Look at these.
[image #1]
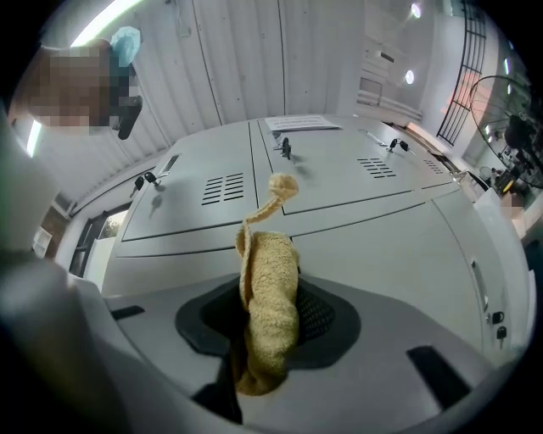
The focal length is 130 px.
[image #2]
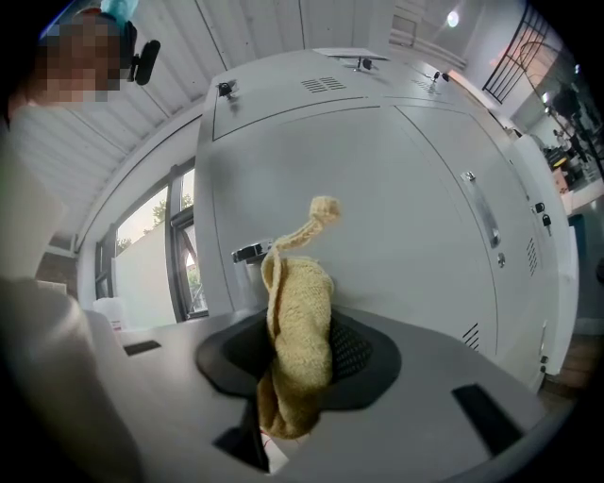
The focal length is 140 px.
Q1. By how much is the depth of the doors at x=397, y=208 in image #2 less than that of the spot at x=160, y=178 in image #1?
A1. 4.8 inches

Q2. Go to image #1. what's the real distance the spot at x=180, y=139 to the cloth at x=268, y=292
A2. ~23.7 inches

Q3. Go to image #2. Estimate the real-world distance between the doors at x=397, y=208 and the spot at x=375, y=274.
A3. ~2.7 inches

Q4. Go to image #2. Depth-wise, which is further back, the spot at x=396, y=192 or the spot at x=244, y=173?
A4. the spot at x=244, y=173

